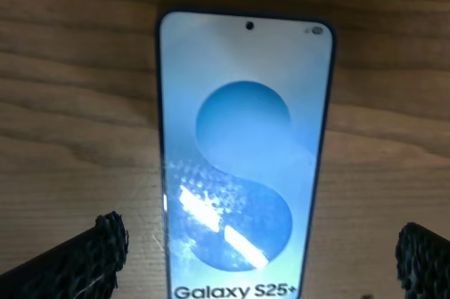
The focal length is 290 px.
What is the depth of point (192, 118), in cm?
12.7
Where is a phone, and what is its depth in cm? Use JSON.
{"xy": [244, 63], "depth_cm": 12.2}
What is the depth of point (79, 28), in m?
0.118
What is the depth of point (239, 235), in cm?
14.9
